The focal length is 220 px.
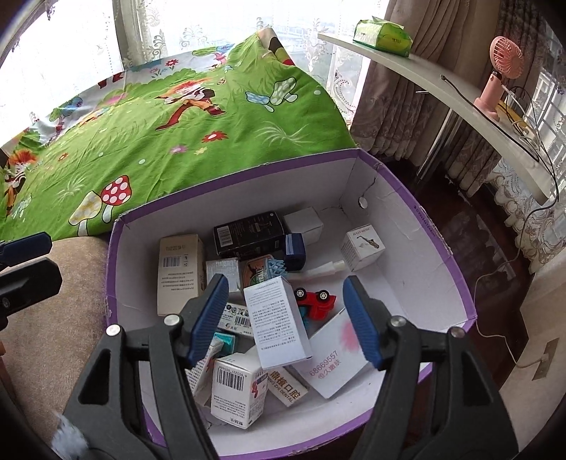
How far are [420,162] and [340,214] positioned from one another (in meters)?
1.035

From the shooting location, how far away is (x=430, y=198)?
3.903 ft

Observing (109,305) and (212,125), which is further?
(212,125)

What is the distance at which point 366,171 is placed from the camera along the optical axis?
0.841 feet

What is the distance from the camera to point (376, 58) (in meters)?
0.332

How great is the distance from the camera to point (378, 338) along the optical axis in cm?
6.6

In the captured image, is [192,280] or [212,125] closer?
[192,280]

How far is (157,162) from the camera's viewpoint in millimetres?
236

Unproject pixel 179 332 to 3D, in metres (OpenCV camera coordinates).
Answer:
(-0.041, 0.043, 0.067)

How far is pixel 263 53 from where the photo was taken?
0.329 meters

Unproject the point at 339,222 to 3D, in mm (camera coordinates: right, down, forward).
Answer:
(80, 3, 323)

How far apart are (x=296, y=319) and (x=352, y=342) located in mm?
74

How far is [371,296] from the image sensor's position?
260 millimetres

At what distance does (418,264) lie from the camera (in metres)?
0.213

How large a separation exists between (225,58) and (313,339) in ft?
2.207

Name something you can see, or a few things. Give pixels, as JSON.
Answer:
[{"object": "pink fan", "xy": [499, 78]}, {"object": "green tissue pack", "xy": [383, 34]}]

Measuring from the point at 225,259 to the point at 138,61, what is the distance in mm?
737
